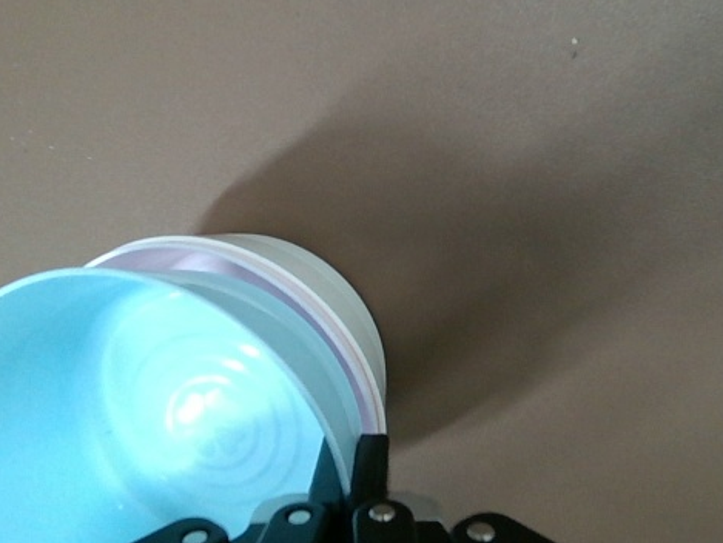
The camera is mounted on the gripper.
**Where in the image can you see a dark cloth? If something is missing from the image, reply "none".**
none

**Estimate how far from the lens the blue bowl seen at <97, 417> is. If something is missing from the image, reply "none".**
The depth is 20.2 cm.

